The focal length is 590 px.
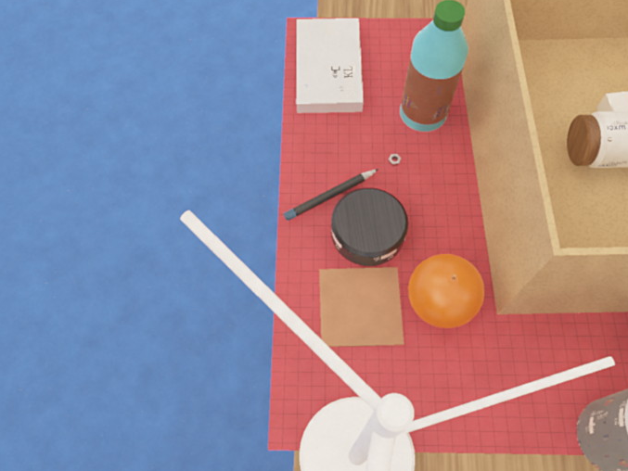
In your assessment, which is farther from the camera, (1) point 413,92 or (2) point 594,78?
(2) point 594,78

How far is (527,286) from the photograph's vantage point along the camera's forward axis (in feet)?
1.813

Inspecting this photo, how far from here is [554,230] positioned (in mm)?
491

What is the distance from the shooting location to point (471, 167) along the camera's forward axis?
0.712 metres

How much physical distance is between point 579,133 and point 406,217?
22.6cm

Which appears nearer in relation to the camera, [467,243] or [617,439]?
[617,439]

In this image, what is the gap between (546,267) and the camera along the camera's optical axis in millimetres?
508

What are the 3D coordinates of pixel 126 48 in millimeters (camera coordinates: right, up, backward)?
(-565, 564, -1777)

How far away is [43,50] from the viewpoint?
1.778 metres

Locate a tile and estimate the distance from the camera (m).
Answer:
[360, 307], 0.640 m

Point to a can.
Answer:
(368, 226)

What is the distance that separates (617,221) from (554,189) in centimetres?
7.7

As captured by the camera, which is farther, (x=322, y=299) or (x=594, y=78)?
(x=594, y=78)

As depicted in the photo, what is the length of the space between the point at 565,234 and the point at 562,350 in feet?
0.443

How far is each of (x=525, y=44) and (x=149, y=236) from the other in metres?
1.054

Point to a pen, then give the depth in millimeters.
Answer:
[327,195], 687 millimeters

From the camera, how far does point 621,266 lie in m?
0.509

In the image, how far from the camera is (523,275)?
55.4 centimetres

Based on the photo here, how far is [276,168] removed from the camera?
63.07 inches

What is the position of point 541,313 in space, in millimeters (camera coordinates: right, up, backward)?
(245, -84, -638)

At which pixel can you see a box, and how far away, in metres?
[328,66], 0.751 metres
